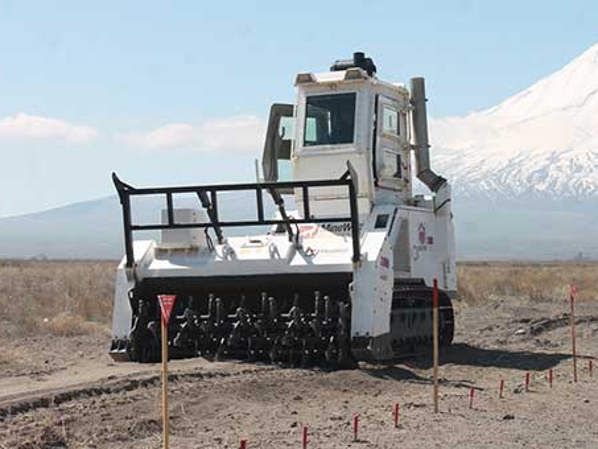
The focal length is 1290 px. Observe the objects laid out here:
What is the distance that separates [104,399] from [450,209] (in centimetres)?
839

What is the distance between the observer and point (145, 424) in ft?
43.9

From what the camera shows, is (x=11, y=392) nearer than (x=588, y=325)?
Yes

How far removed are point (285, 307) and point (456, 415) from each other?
170 inches

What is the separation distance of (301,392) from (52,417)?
3334mm

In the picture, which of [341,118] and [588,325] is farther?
[588,325]

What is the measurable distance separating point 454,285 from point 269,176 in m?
3.78

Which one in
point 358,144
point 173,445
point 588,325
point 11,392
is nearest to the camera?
point 173,445

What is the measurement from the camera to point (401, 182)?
21009mm

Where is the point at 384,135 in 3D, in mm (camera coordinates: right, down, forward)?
(1354, -1406, 20373)

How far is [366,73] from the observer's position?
66.3 ft

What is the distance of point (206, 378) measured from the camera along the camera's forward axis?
16519 mm

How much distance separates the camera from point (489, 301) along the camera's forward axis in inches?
1543

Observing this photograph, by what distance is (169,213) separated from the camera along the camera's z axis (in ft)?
60.2

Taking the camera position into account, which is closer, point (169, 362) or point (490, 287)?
point (169, 362)

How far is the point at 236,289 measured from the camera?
18.2 metres

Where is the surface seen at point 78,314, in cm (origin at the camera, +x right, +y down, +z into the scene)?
(-508, 208, 2988)

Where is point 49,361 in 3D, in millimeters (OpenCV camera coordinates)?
(-4060, 2223, 21094)

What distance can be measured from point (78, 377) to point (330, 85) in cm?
591

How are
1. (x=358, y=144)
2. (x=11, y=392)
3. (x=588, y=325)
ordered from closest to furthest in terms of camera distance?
(x=11, y=392) → (x=358, y=144) → (x=588, y=325)

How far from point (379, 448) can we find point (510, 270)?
61.5m

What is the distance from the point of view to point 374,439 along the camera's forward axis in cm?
1267

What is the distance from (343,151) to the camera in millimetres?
19836
